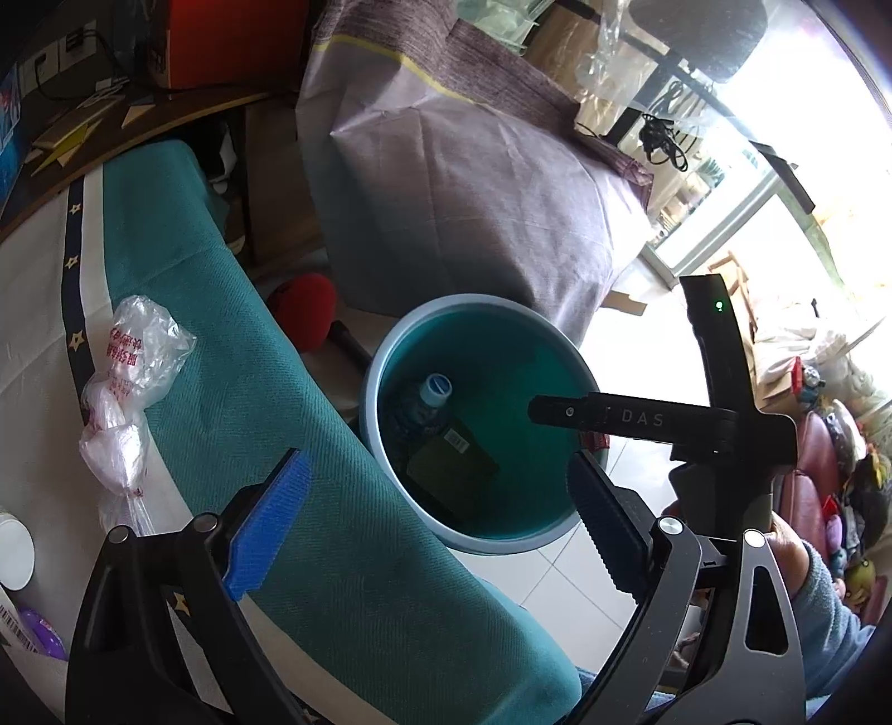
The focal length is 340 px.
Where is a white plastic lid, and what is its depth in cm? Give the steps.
Pixel: (435, 391)
Edge pixels: (426, 404), (445, 376)
Size in the image = √((445 - 426)² + (404 - 376)²) = 34 px
Actual size ≈ 3.6 cm
Depth = focal length × actual size / size in the image = 340 × 3.6 / 34 = 36.0 cm
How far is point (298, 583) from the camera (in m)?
0.135
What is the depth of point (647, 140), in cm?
48.0
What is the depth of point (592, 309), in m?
0.400
